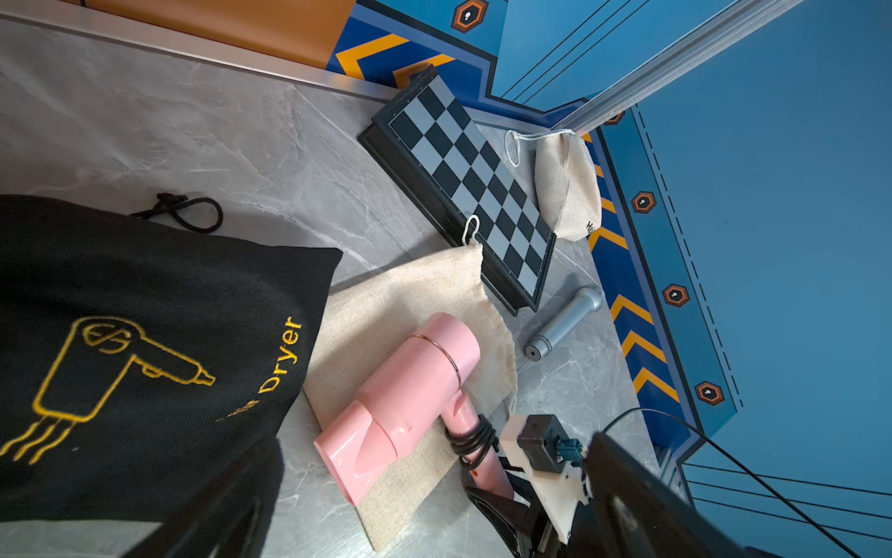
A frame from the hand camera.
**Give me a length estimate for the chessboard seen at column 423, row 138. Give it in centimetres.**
Approximately 31.4 centimetres.

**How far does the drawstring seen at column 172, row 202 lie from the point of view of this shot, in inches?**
That's 9.3 inches.

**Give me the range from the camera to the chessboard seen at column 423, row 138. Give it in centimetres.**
38.1 centimetres, roughly.

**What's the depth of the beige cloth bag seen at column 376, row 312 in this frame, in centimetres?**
About 32.7 centimetres from the camera.

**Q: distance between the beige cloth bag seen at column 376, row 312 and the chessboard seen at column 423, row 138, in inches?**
It's about 8.1 inches.

